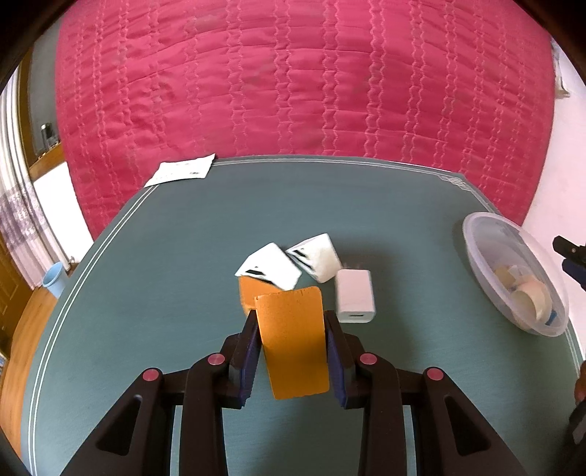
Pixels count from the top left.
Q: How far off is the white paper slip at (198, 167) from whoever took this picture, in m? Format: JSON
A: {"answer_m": 0.418}
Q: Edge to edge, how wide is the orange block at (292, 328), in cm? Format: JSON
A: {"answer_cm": 2.8}
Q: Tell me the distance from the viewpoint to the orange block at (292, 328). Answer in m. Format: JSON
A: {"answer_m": 0.095}
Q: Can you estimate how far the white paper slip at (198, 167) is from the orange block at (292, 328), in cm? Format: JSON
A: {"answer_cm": 44.0}
